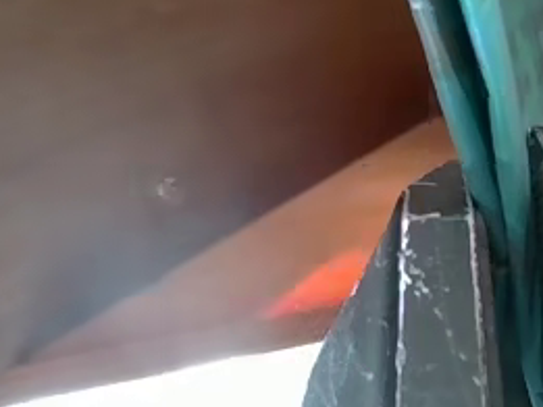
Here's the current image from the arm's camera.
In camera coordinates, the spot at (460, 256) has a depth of 7.2 cm.
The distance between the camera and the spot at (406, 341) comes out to 6.6 cm.
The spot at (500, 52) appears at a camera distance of 7.7 cm.
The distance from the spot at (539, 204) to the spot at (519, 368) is 1.7 cm.
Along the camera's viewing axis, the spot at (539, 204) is 7.9 cm out.
